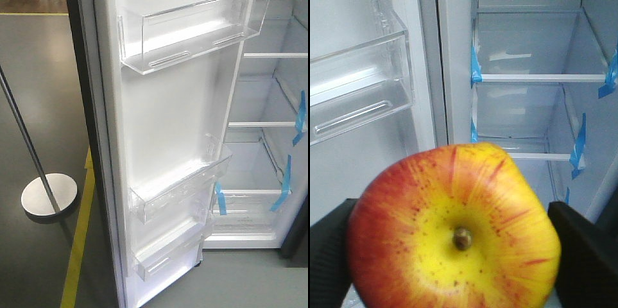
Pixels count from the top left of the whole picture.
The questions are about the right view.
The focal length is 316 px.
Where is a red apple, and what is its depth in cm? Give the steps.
Position in the image: (453, 234)
Endpoints: (348, 225), (551, 225)
Span in pixels = 551 - 348 = 203 px
Actual span ≈ 6.1 cm
Depth = focal length · actual span / span in pixels = 316 · 6.1 / 203 = 9.5 cm
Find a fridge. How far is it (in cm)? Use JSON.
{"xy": [529, 78], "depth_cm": 65.3}
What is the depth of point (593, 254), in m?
0.082
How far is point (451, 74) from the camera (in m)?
0.498
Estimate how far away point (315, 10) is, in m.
0.304
